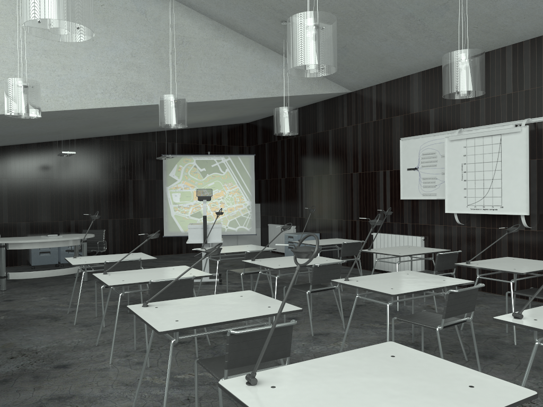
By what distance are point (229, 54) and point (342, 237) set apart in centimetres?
393

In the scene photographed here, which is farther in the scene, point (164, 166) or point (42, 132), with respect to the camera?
point (164, 166)

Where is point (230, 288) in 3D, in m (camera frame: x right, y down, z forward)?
(-0.60, 1.25, 6.93)

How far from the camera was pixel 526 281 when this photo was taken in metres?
5.91

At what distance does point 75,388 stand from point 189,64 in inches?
198

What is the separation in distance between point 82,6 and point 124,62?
432 centimetres

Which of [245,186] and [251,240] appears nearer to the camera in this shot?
[245,186]

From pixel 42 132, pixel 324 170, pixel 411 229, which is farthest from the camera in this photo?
pixel 324 170

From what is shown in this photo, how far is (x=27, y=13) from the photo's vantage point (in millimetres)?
2402

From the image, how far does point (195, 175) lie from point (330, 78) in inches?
147

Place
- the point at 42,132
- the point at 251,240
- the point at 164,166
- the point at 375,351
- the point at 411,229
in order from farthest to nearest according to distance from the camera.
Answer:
the point at 251,240 > the point at 164,166 > the point at 42,132 > the point at 411,229 > the point at 375,351

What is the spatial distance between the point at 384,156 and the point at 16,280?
255 inches

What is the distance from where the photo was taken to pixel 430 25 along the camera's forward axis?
6073mm

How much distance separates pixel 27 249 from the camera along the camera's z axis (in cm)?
949

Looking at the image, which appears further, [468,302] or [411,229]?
[411,229]

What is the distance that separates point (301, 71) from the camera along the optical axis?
3.58 m

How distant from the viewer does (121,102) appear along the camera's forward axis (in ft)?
21.4

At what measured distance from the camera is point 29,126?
713 centimetres

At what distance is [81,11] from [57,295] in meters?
5.05

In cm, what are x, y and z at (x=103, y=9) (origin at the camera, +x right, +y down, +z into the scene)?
(-231, -266, 644)

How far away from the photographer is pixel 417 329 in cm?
468

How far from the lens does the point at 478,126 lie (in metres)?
6.43

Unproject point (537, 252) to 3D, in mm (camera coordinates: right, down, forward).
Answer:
(3272, 602, 5774)
